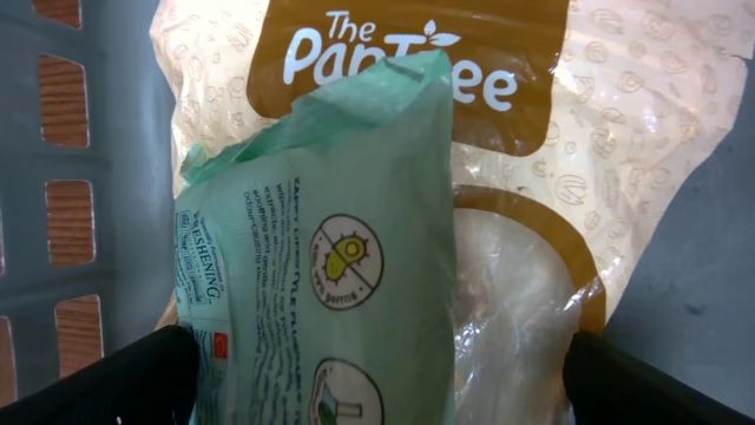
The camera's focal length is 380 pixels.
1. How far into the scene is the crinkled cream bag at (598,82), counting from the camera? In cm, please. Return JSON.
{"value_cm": 9.4}
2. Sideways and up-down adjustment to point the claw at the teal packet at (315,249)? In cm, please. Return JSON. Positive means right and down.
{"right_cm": -1.2, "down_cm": -3.3}
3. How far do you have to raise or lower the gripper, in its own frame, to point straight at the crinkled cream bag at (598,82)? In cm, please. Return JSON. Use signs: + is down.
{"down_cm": -6.0}
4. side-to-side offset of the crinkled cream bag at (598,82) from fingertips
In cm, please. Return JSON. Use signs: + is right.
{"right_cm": 5.5}
